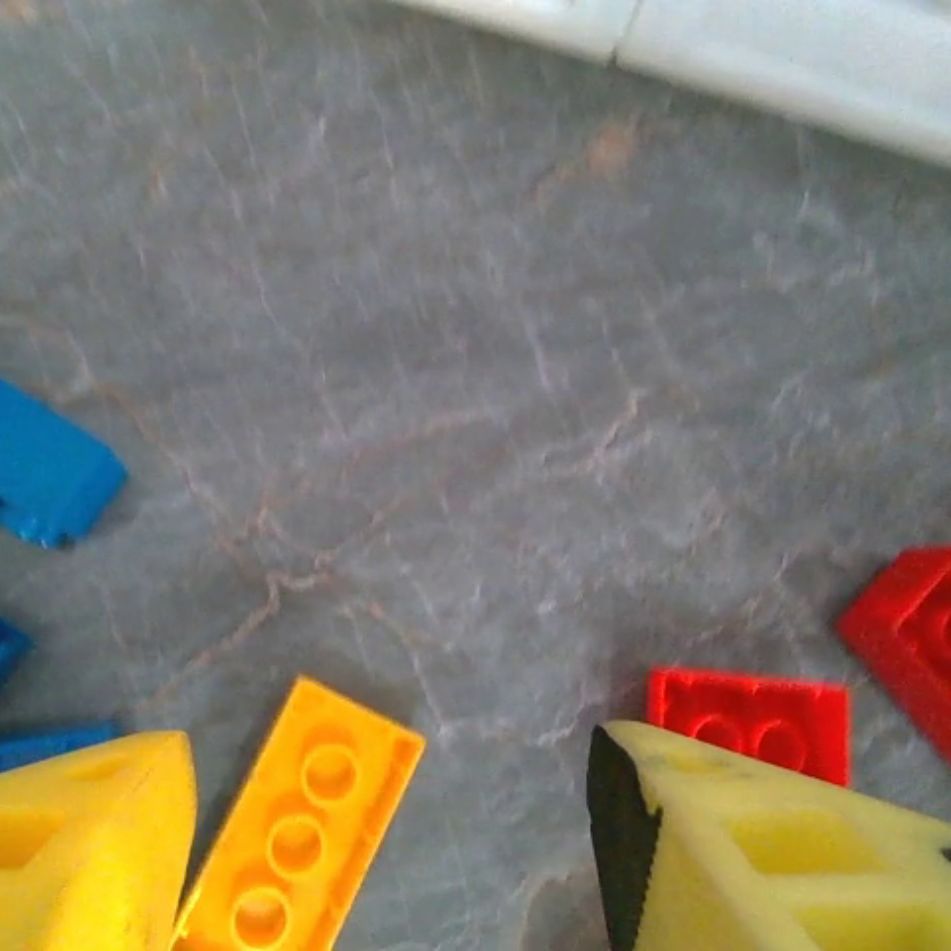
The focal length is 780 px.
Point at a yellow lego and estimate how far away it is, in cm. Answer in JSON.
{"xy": [286, 870], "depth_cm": 16.3}
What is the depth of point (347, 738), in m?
0.171
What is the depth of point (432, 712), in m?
0.186
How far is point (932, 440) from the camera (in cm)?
22.1
